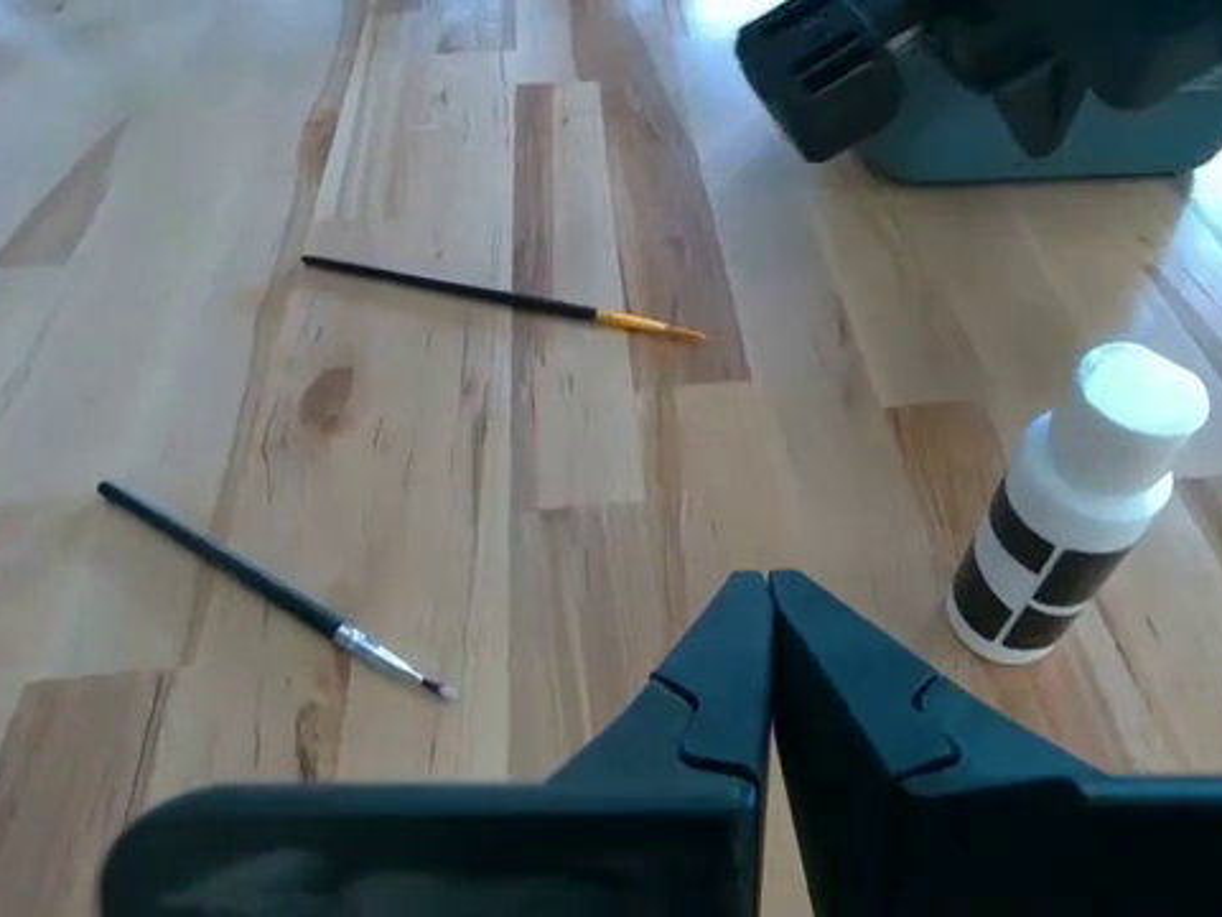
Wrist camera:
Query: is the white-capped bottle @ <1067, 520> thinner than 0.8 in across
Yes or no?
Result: no
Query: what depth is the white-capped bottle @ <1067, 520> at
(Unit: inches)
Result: 7.3 in
